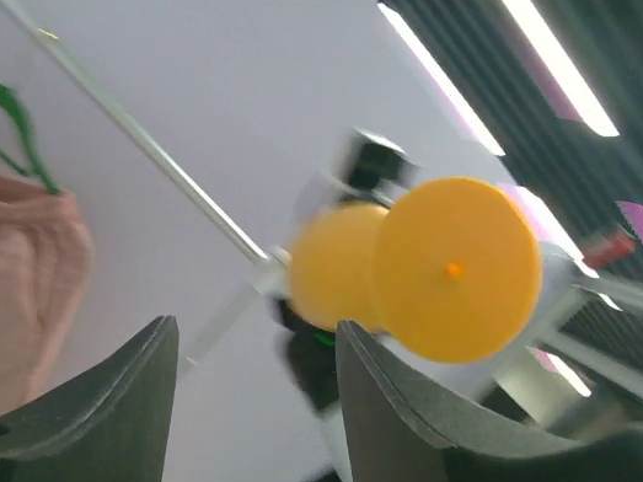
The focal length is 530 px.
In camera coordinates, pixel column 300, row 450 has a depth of 37.4 inches.
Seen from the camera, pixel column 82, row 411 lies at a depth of 3.0 inches.
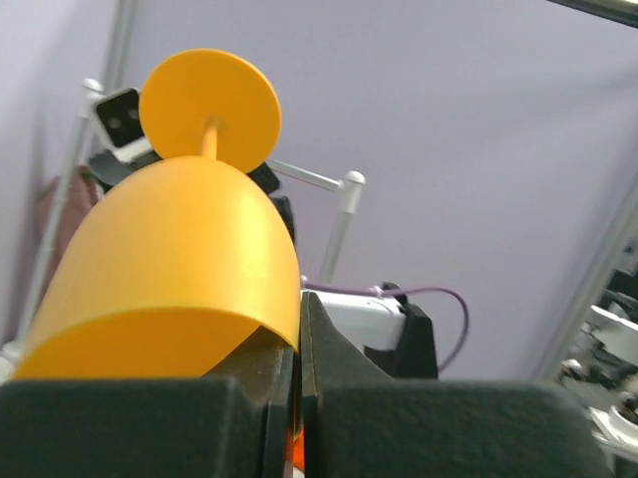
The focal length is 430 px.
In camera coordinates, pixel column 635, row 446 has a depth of 52.6 inches.
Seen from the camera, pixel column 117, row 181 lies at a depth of 12.3 inches.
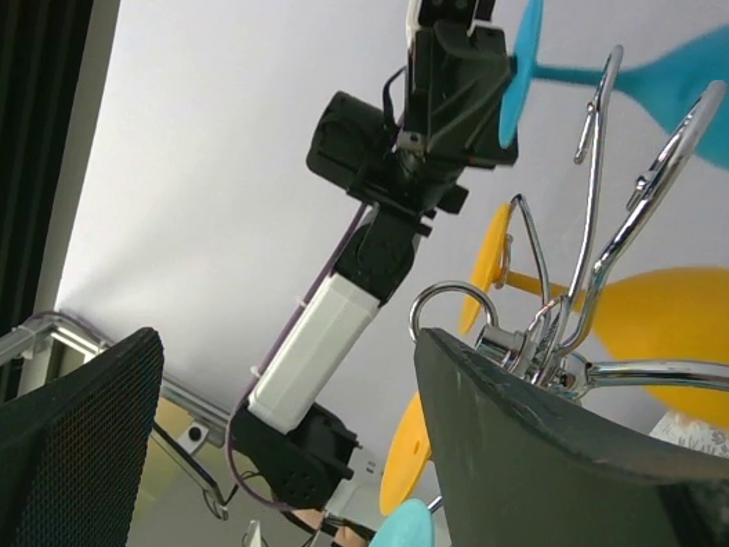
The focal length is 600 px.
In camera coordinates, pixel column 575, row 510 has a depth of 2.8 inches.
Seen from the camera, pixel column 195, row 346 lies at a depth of 39.6 inches.
